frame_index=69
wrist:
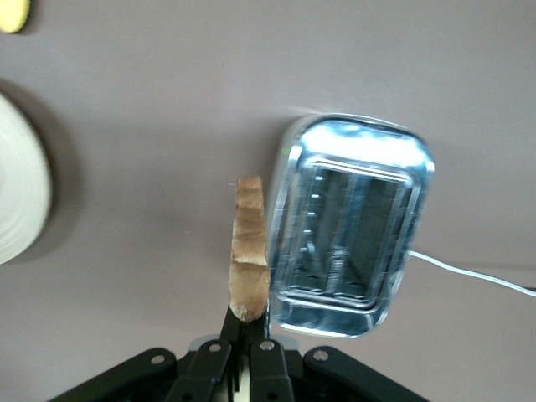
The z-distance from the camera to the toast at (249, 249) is seventeen centimetres.
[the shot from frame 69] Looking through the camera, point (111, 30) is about forty-six centimetres away.
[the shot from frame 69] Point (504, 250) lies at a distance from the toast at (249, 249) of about fifty-six centimetres.
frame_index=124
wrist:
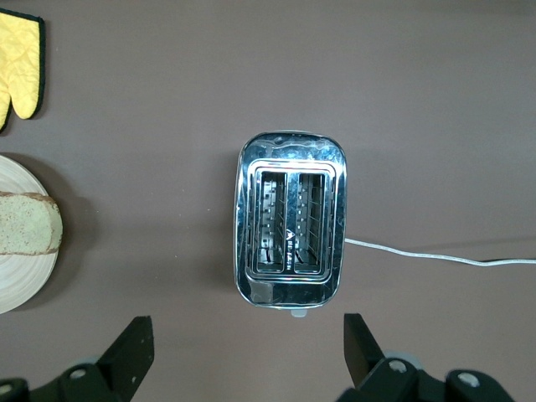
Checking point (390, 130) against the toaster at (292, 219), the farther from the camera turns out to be point (390, 130).
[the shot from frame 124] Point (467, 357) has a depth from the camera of sixty-six centimetres.
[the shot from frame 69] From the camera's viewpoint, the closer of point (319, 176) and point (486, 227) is point (319, 176).
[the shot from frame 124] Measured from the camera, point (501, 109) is sixty-three centimetres away.
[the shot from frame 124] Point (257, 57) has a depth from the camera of sixty-one centimetres.
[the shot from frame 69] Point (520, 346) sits sixty centimetres from the camera.
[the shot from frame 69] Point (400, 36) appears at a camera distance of forty-six centimetres.
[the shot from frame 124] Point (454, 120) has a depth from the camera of sixty-three centimetres.
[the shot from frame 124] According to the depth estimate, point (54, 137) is sixty centimetres from the camera.
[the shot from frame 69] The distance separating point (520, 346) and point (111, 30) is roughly eighty-seven centimetres.
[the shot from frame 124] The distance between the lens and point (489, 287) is sixty-six centimetres.
